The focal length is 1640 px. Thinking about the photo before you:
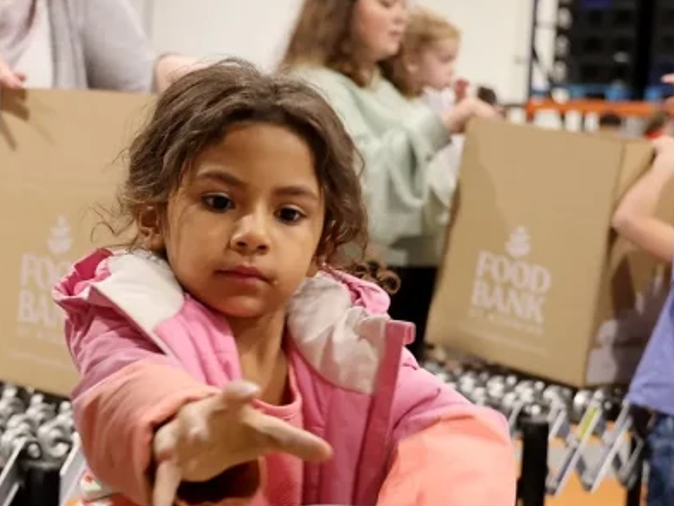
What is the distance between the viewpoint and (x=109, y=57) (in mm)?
3328

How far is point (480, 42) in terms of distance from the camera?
13.5 metres

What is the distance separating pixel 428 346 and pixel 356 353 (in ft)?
7.60

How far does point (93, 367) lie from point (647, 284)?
2305 millimetres

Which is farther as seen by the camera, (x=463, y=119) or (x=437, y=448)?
(x=463, y=119)

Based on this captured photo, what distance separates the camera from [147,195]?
1.71m

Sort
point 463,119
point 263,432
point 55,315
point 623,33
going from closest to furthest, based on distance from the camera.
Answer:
1. point 263,432
2. point 55,315
3. point 463,119
4. point 623,33

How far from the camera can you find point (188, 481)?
1.26 meters

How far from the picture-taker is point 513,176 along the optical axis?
3.59 metres

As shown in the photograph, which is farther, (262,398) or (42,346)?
(42,346)

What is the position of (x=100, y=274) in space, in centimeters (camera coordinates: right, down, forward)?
(-23, 2, 163)

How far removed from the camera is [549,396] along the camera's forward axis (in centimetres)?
343

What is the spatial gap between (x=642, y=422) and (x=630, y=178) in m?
0.61

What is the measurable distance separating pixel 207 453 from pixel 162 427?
53 mm

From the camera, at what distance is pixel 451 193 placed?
12.9 ft

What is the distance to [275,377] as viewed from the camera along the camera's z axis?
165cm

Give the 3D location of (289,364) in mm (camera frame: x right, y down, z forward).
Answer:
(-47, 112, 1654)

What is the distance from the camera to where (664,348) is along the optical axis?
358cm

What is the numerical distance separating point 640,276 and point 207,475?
2492 millimetres

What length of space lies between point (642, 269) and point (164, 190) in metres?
2.09

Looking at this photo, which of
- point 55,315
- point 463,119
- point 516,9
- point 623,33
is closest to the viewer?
point 55,315

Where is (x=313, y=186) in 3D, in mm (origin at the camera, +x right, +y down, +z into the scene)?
(-23, -65, 1630)

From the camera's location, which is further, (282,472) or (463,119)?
(463,119)
